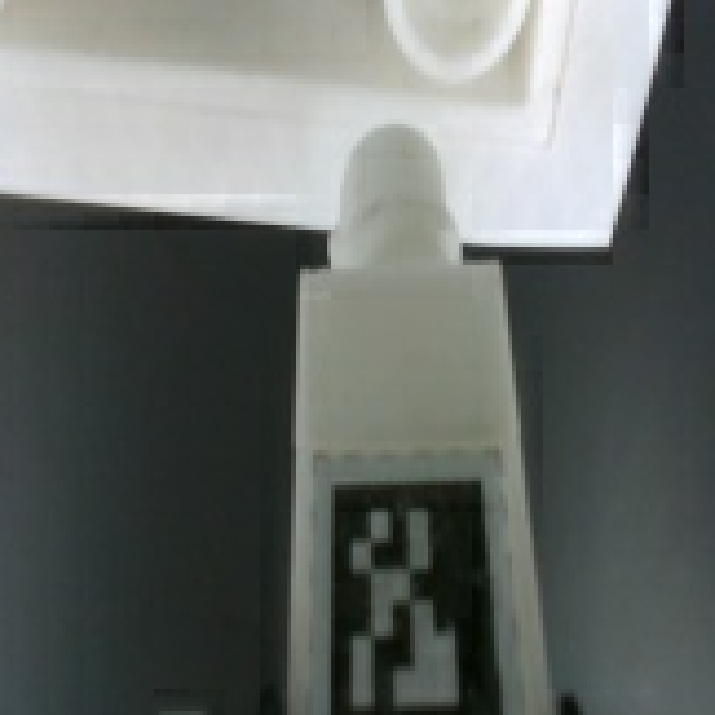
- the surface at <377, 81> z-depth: 16.6 centimetres
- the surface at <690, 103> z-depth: 19.6 centimetres
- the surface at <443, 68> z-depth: 15.7 centimetres
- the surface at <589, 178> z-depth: 17.5 centimetres
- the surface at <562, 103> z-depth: 16.6 centimetres
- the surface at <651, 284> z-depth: 22.6 centimetres
